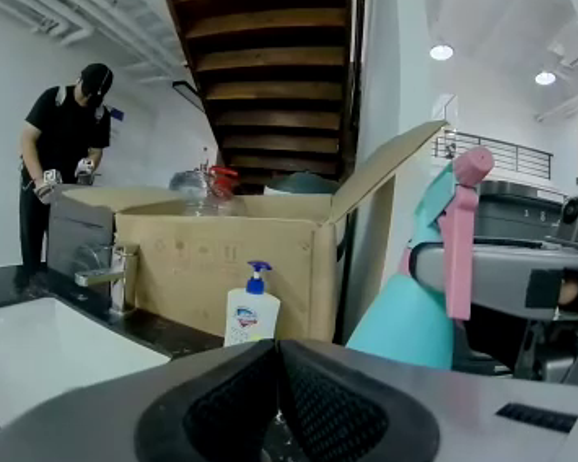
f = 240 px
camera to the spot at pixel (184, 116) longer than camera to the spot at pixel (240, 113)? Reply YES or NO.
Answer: YES
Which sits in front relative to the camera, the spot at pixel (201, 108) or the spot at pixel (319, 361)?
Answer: spot at pixel (319, 361)
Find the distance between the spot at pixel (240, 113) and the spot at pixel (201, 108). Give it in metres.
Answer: 1.3
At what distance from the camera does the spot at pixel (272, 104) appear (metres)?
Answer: 2.1
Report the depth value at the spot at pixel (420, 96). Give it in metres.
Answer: 0.6
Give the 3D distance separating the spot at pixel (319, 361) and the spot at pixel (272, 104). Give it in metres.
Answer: 2.3
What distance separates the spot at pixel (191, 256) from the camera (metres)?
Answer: 0.5
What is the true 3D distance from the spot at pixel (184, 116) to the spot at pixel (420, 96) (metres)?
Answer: 3.4
